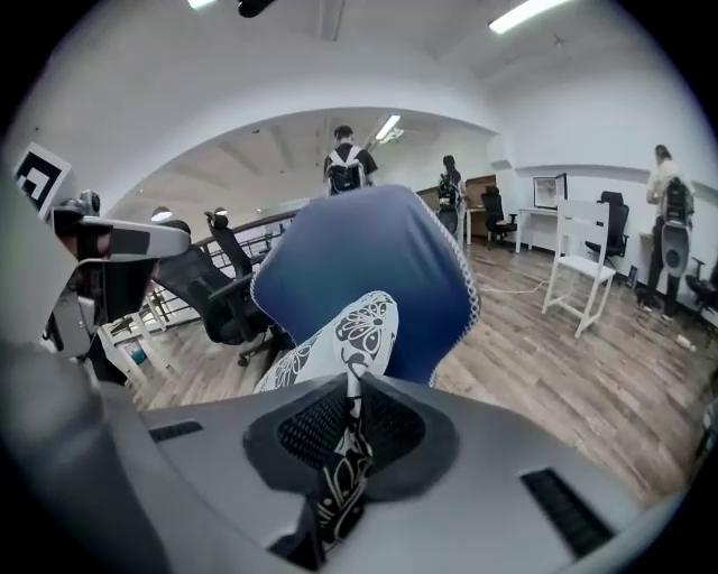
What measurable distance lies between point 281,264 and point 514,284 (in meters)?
1.997

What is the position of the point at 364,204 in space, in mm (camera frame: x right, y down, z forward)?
(8, -142, 269)

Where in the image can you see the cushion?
(347, 338)

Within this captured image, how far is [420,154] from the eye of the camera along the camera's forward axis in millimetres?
3868

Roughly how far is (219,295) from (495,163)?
159.79 inches

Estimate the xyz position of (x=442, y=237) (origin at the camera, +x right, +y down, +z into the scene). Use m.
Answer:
(0.113, -0.070, 0.211)

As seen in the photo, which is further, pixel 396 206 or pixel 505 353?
pixel 505 353

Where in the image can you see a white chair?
(582, 274)

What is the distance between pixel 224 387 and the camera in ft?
2.774

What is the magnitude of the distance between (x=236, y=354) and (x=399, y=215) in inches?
59.33

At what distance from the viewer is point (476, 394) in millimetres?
609

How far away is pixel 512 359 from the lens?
27.46 inches

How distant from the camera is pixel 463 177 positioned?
3061 millimetres

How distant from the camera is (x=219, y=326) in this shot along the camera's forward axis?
71.7 cm

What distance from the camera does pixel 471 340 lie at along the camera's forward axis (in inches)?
35.56

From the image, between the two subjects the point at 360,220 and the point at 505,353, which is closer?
the point at 360,220

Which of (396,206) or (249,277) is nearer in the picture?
(396,206)

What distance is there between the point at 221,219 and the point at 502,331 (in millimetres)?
2347

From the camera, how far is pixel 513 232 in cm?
237.6
